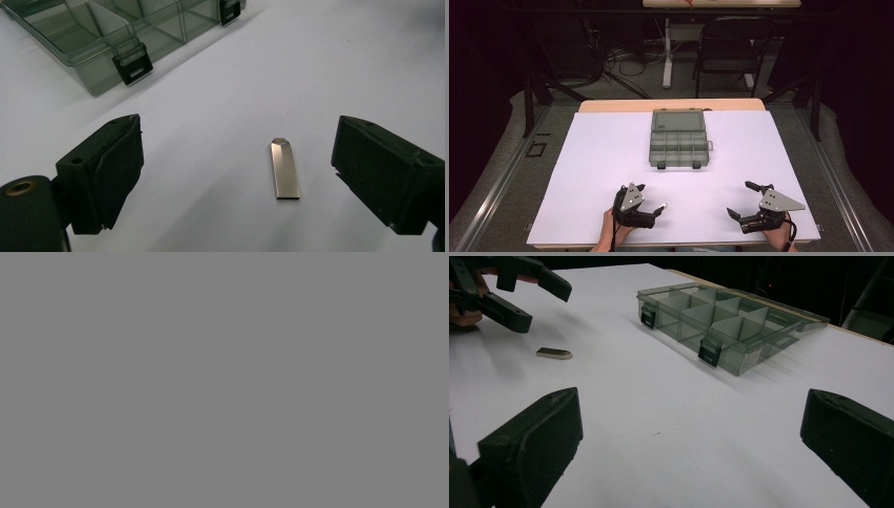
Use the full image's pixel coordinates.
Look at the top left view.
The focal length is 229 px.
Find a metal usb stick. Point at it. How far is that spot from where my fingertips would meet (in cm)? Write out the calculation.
Where the fingertips would meet: pixel (241, 141), depth: about 11.4 cm
Metal usb stick: pixel (286, 168), depth: about 13.4 cm
Forward = object depth - fingertip depth = 13.4 - 11.4 = 2.0 cm
Right of the fingertips: about 2.8 cm
Down from the fingertips: about 1.7 cm
Total distance = sqrt(forward^2 + right^2 + down^2) = sqrt(2.0^2 + 2.8^2 + 1.7^2) = 3.8 cm
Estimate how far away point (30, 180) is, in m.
0.062
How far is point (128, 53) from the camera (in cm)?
16.9
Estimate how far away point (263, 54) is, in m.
0.208
